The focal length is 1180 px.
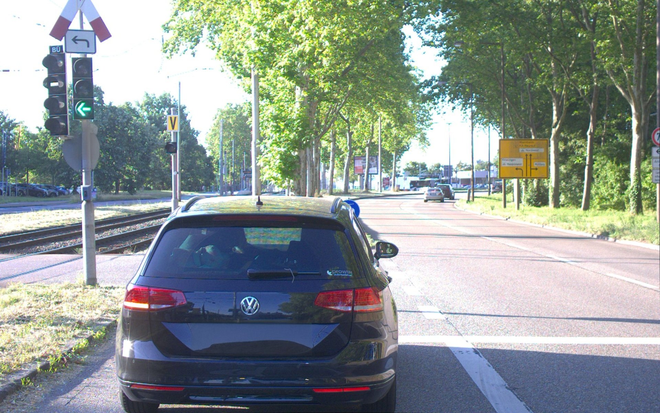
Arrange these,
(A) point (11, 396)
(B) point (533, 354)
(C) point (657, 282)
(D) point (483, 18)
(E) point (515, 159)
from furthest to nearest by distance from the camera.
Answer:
(E) point (515, 159) > (D) point (483, 18) > (C) point (657, 282) > (B) point (533, 354) > (A) point (11, 396)

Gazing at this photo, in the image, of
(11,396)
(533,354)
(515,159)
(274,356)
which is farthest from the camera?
(515,159)

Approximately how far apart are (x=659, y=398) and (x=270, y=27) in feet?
109

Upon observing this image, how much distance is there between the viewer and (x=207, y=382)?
662 centimetres

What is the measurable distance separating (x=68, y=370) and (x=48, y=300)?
14.7ft

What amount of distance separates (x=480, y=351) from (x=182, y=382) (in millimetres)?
4979

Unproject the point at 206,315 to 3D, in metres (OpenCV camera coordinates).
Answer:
(-0.69, 0.64, 6.69)

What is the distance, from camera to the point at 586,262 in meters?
25.0

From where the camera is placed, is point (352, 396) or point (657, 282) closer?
point (352, 396)

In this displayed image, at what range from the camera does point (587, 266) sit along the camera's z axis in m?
23.7

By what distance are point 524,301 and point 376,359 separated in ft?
31.2

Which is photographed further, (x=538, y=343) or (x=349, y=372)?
(x=538, y=343)

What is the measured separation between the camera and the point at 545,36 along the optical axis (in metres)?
64.0

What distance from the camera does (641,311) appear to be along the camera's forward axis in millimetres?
14938

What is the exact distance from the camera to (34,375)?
8.86 metres

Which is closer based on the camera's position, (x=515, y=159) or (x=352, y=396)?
(x=352, y=396)

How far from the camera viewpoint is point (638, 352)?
36.6 ft

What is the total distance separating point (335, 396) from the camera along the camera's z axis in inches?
263

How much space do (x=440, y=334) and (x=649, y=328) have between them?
2523 millimetres

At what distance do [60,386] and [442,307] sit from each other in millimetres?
7054

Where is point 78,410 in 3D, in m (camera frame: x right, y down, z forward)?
(-1.70, 1.41, 8.03)

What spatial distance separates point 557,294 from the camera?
1711 cm

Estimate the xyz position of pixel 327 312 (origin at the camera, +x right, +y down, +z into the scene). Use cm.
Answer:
(0, 62, 670)
